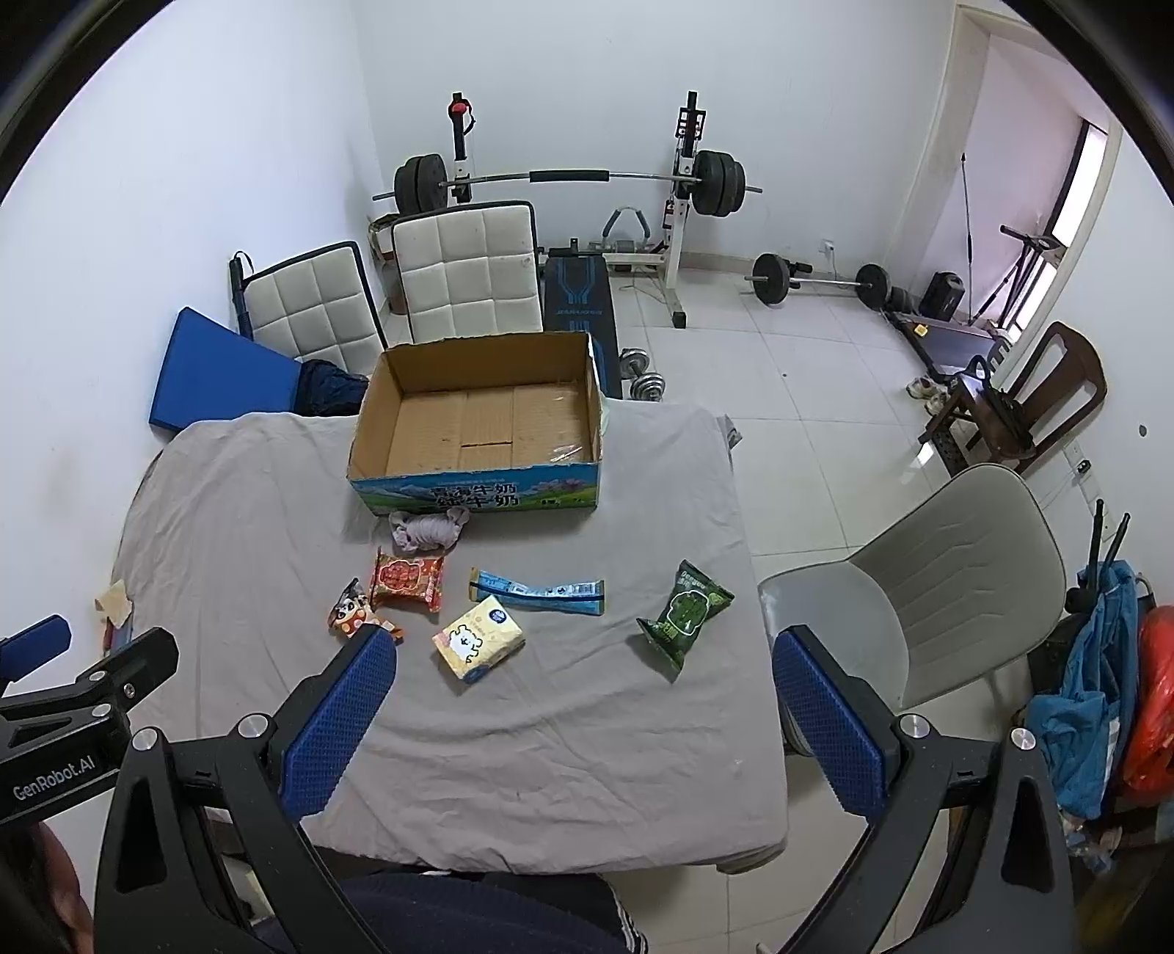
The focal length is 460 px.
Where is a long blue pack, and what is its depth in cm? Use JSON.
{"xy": [538, 596], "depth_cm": 52.2}
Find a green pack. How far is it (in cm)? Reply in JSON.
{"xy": [684, 613], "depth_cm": 49.2}
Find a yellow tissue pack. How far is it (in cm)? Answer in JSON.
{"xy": [479, 637], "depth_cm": 46.7}
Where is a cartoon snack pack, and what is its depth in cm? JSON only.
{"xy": [351, 613], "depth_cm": 47.3}
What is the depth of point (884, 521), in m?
1.444
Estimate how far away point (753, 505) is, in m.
1.457
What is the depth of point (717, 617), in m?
0.525
